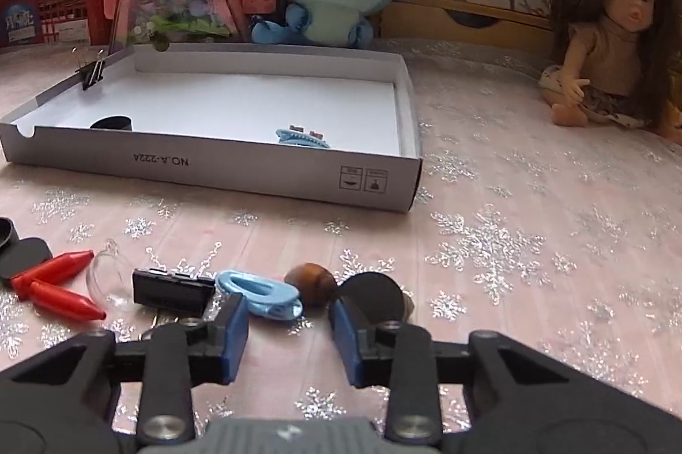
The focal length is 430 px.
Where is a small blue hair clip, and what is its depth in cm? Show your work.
Pixel: (268, 298)
Edge pixels: (217, 286), (302, 307)
Size in pixels = sqrt((302 - 217)**2 + (307 - 286)**2) = 88 px
Physical size ~ 3.9 cm
Distance from the camera = focal length * physical size / size in pixels = 430 * 3.9 / 88 = 19.1 cm
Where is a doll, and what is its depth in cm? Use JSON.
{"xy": [614, 4], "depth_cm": 33.2}
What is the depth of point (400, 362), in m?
0.079
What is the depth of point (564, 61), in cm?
39.8
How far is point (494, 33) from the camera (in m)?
0.478
